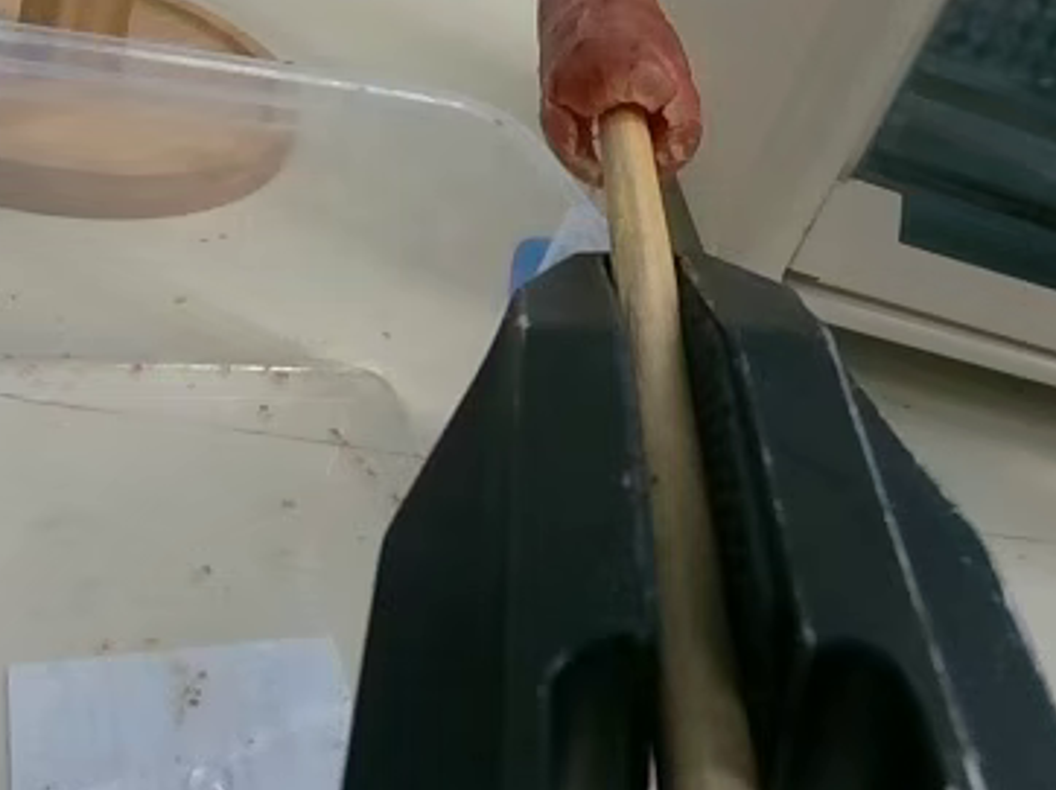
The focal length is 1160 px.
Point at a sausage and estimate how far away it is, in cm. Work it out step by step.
Position in the image: (608, 42)
Edges: (540, 44), (670, 23)
Apparent size = sqrt((670 - 540)^2 + (44 - 23)^2) = 132 px
Real size ≈ 1.4 cm
Depth = focal length * real size / apparent size = 1160 * 1.4 / 132 = 12.3 cm
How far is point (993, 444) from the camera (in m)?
0.33
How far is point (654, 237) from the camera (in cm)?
9.4
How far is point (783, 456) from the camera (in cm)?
6.7
